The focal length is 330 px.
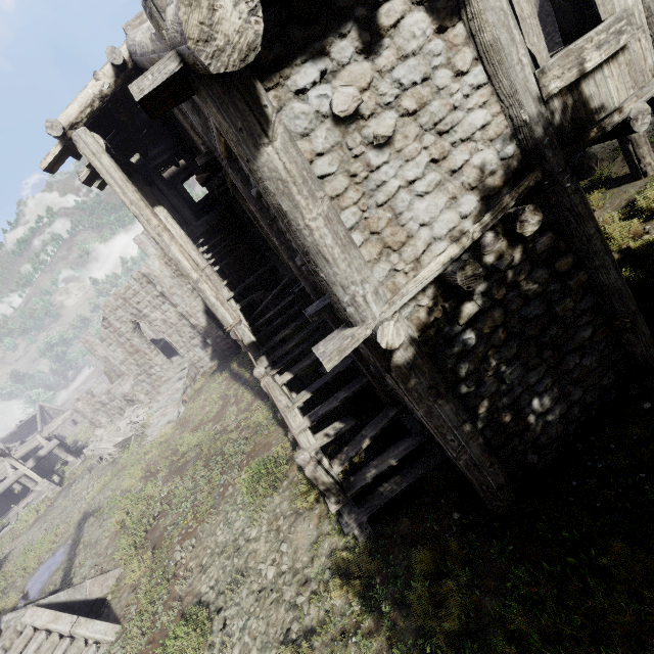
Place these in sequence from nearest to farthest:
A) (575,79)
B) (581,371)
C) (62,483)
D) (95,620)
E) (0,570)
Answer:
(575,79)
(581,371)
(95,620)
(0,570)
(62,483)

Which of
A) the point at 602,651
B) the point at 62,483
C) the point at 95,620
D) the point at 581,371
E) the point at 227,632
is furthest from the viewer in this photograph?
the point at 62,483

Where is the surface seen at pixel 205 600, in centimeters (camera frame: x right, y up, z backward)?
(-261, -588, -704)

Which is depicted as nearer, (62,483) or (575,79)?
(575,79)

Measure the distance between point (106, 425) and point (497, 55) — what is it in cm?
3081

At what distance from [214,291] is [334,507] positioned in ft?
17.9

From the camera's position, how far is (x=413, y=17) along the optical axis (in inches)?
124

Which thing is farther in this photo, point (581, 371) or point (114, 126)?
point (114, 126)

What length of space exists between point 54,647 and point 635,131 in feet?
47.6

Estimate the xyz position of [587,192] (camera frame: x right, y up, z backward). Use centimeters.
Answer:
(660, 341, -830)

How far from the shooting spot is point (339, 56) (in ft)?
10.1

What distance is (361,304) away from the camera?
340 cm

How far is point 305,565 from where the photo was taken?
6.24m

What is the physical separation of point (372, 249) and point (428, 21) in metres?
2.24

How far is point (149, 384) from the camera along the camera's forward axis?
935 inches

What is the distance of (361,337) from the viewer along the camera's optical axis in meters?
3.46

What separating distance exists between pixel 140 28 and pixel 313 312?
5062mm

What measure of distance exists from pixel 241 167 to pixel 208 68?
8.88ft

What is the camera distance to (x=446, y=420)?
12.7ft

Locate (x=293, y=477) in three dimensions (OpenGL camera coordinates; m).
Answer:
(-0.86, -3.91, -8.49)

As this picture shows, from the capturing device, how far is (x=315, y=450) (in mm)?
6957

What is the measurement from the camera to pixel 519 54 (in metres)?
3.29
